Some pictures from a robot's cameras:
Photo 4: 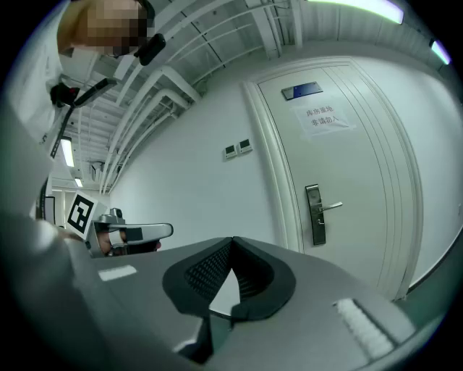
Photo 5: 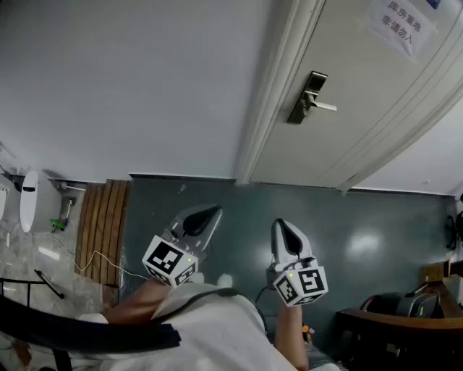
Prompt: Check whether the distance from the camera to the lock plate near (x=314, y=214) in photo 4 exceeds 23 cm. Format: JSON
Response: {"result": true}

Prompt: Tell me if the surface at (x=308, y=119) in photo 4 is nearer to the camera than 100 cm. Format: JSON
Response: {"result": true}

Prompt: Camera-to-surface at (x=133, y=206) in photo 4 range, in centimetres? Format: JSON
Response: {"result_cm": 156.4}

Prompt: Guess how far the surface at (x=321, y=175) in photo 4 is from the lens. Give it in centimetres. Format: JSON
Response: {"result_cm": 49.9}

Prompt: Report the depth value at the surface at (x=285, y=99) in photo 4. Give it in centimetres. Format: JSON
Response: {"result_cm": 59.0}

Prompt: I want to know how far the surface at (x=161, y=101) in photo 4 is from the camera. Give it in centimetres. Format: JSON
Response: {"result_cm": 90.9}

